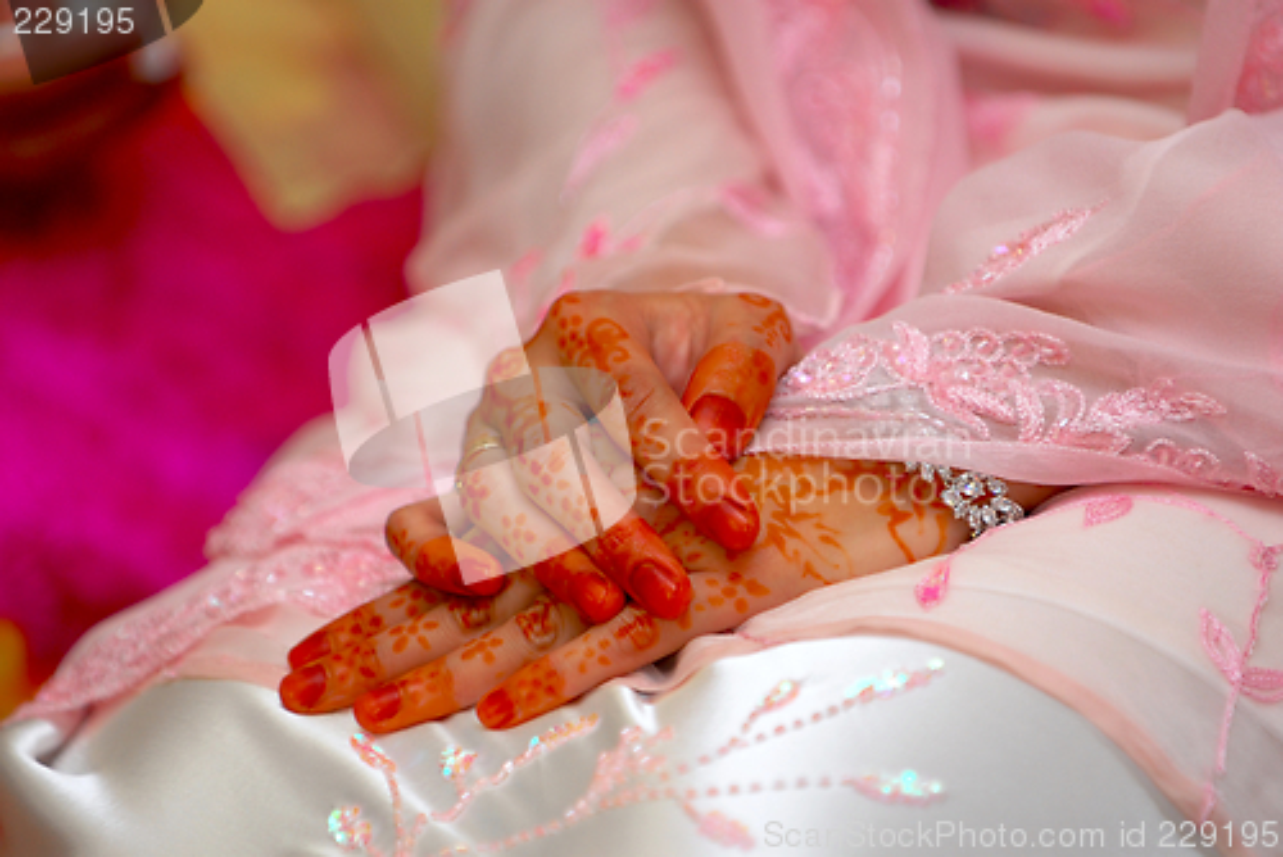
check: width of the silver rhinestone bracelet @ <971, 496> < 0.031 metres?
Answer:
Yes.
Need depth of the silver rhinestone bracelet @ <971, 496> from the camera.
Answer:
Approximately 0.284 metres.
